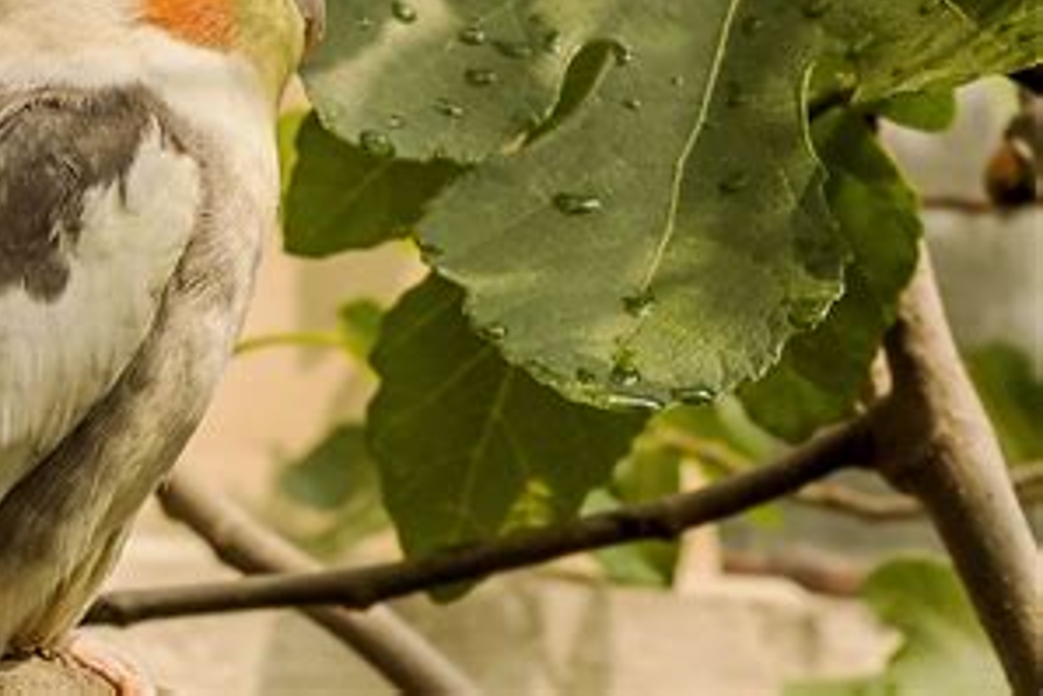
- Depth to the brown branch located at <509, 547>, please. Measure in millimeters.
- about 708 millimeters
